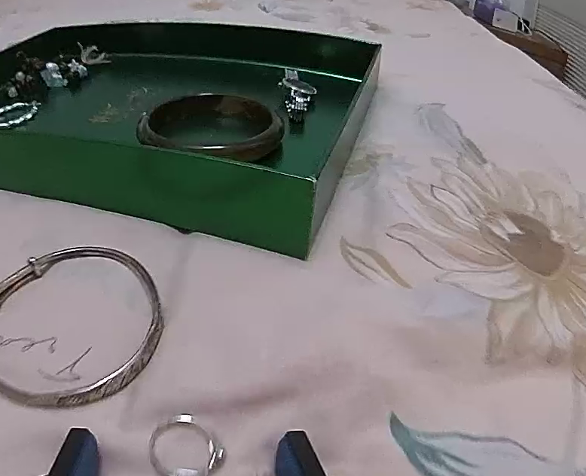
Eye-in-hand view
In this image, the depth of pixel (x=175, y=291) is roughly 157 millimeters.
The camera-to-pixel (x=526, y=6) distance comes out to 1540 millimeters.
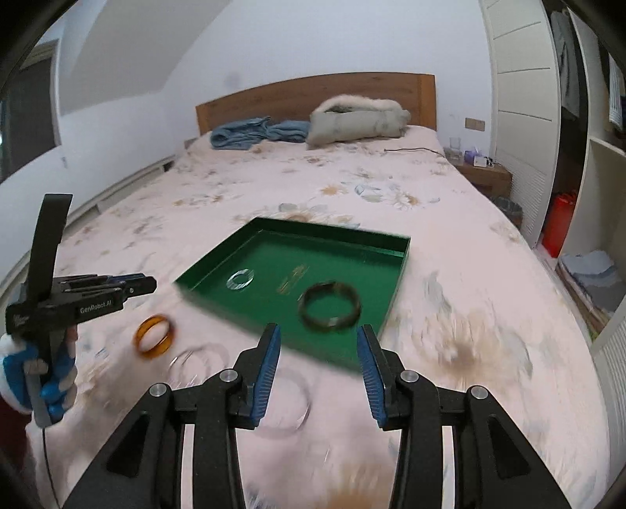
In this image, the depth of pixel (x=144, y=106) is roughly 1367 millimeters.
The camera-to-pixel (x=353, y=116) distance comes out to 1055 millimeters.
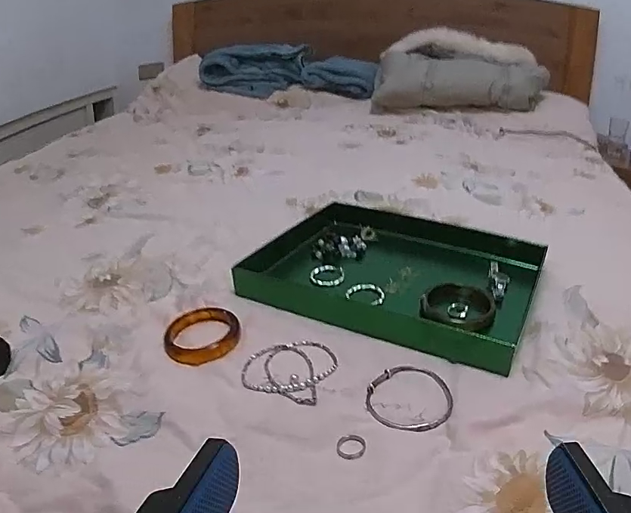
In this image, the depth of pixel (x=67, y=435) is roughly 323 millimeters.
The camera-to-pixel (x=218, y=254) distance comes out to 589 millimeters.
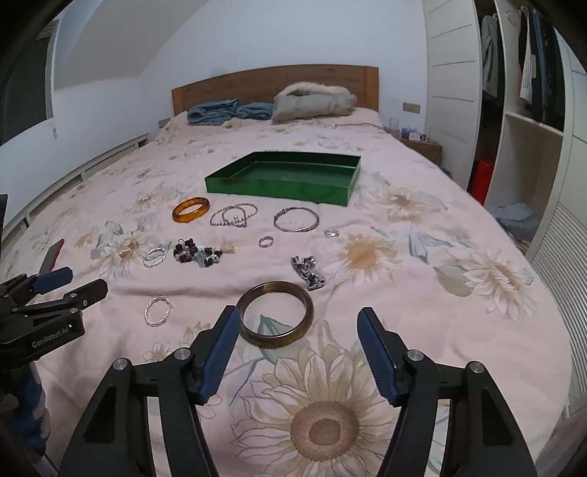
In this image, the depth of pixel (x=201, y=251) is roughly 284 millimeters.
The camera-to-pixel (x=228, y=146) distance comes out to 840 millimeters.
